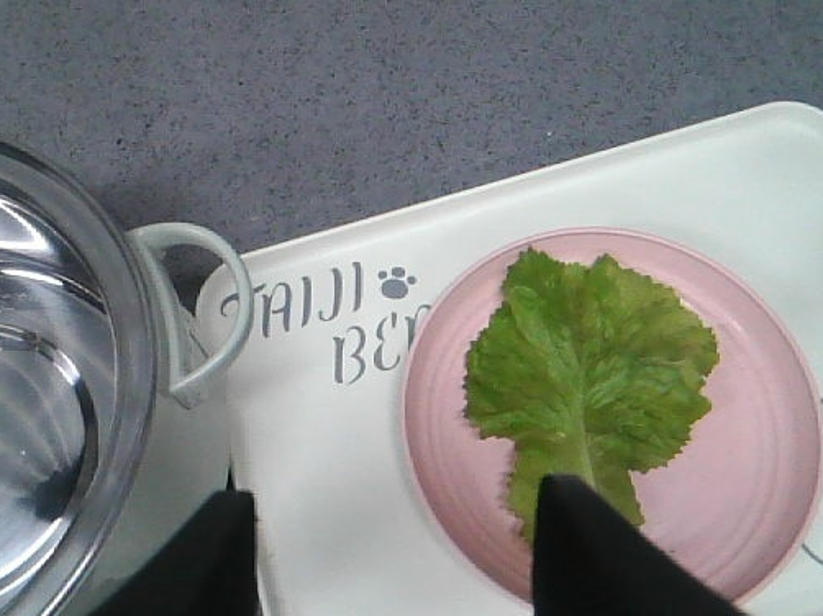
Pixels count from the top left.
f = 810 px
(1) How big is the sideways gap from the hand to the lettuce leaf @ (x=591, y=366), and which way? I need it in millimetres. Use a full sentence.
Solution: The arm's lateral step to align the jaws with the lettuce leaf @ (x=591, y=366) is 103 millimetres to the right.
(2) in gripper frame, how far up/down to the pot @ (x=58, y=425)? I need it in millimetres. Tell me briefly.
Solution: It's 111 millimetres down.
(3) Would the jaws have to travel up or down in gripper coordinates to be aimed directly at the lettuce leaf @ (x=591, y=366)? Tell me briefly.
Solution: Shift down.
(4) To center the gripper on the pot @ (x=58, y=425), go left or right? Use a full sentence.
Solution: To bring the tool in line with the pot @ (x=58, y=425), nudge it left.
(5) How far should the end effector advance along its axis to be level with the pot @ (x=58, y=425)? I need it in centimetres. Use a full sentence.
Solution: Ignoring sideways offset, the pot @ (x=58, y=425) is ahead of the fingertips along the tool axis by 24.3 centimetres.
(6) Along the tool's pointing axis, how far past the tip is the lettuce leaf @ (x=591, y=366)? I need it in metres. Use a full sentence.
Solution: The lettuce leaf @ (x=591, y=366) lies ahead of the gripper tips, along the gripper axis, by 0.259 metres.
